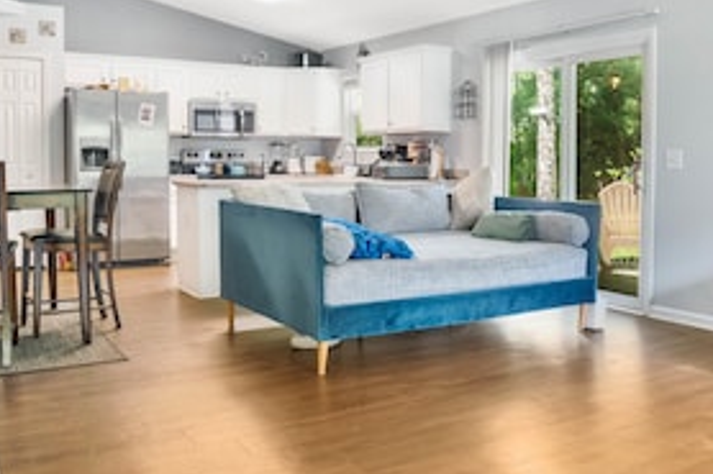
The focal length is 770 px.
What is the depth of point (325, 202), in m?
5.283
